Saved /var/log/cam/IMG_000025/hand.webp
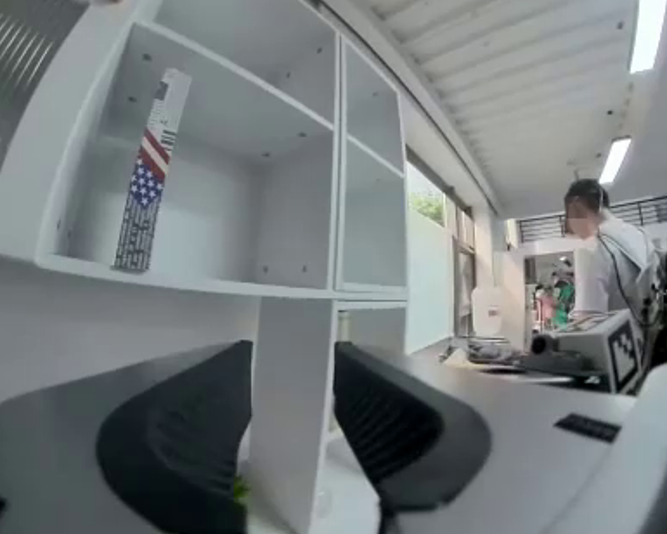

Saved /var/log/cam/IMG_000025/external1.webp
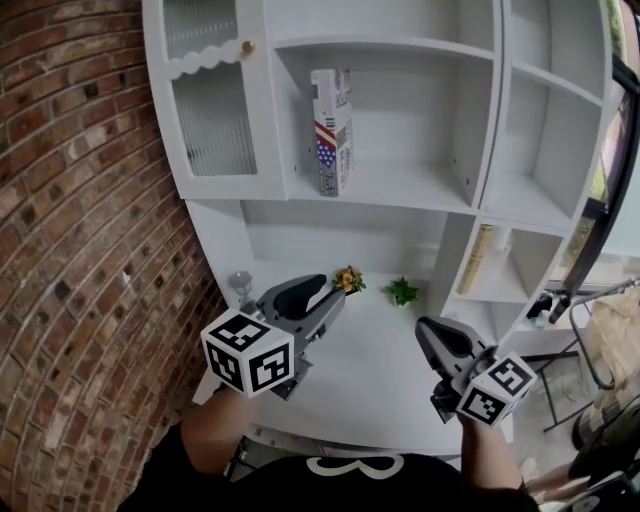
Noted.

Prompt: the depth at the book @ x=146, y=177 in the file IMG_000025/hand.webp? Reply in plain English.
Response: Around 21.9cm.

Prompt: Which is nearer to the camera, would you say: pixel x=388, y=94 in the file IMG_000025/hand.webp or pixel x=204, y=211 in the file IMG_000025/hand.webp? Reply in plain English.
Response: Should be pixel x=204, y=211 in the file IMG_000025/hand.webp.

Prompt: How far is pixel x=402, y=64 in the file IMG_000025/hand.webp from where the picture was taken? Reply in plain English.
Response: It's 141.1cm away.

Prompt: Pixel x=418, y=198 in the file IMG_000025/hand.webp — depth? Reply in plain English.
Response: 271.2cm or so.

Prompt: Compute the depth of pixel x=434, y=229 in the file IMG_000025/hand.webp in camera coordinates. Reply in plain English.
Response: Close to 272.5cm.

